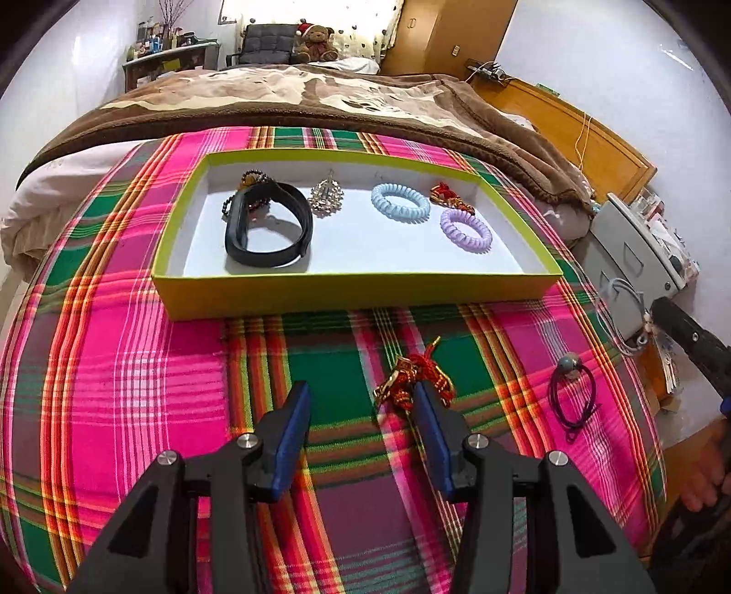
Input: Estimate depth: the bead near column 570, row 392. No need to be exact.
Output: about 16 cm
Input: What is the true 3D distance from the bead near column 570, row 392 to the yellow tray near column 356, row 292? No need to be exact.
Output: about 17 cm
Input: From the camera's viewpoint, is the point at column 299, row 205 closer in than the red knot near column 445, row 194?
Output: yes
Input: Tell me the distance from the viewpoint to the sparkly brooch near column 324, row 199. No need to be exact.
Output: about 20 cm
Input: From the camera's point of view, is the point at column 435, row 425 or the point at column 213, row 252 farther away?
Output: the point at column 213, row 252
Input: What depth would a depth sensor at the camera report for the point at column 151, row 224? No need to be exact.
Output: about 16 cm
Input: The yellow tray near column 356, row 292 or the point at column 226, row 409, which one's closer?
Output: the point at column 226, row 409
